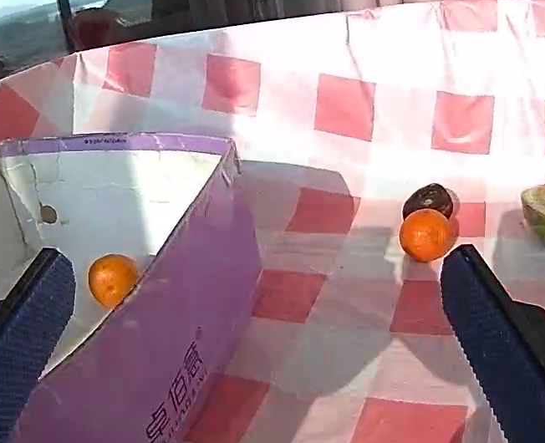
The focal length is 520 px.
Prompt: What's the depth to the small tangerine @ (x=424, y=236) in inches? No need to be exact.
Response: 14 in

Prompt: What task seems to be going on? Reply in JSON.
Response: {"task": "putting round orange fruit into a box"}

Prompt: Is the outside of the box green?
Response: No, it's purple.

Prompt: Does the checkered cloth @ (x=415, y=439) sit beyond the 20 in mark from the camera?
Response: no

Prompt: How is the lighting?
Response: Bright, with strong shadows.

